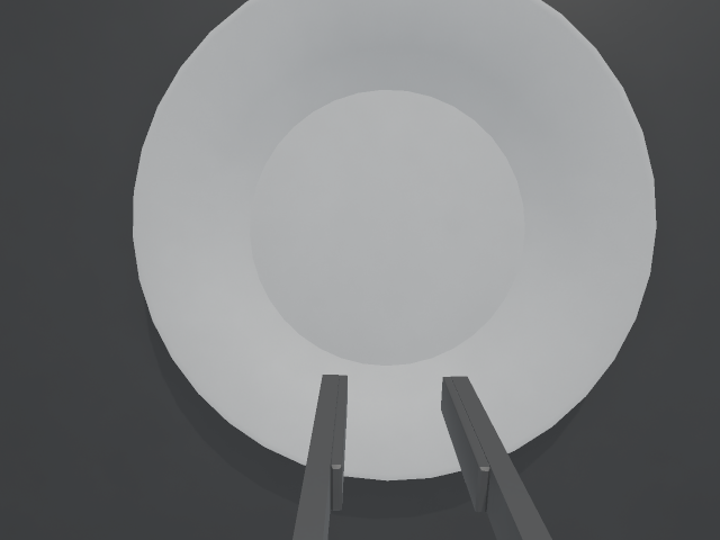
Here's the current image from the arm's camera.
end effector aim correction toward pixel x=6, y=176 - Left: 20.4 cm and up: 5.4 cm
nearer to end effector pixel x=97, y=414 vs the plate at x=394, y=221 - The plate at x=394, y=221
left or right from the jaws to pixel x=147, y=534 - Left
